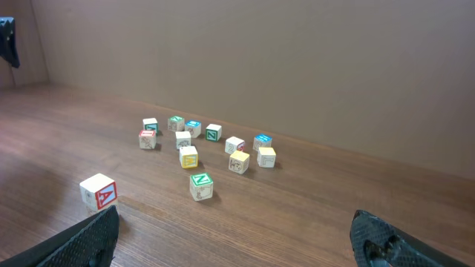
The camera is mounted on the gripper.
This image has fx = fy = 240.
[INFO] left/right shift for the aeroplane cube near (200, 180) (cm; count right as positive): -5.6
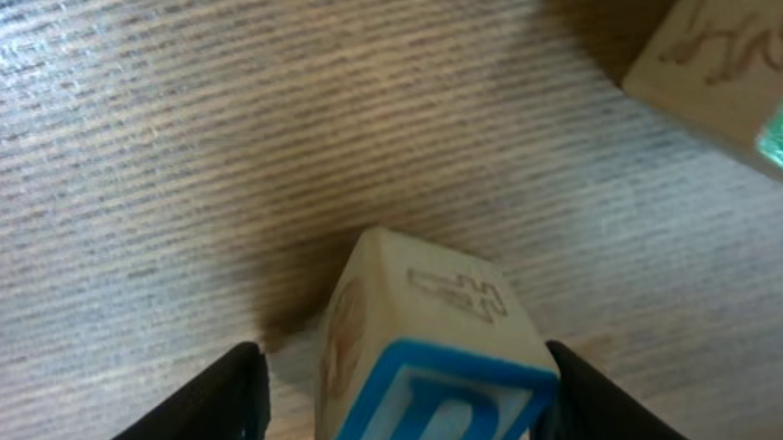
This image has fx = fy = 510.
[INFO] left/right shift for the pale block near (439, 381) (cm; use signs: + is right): 0.6
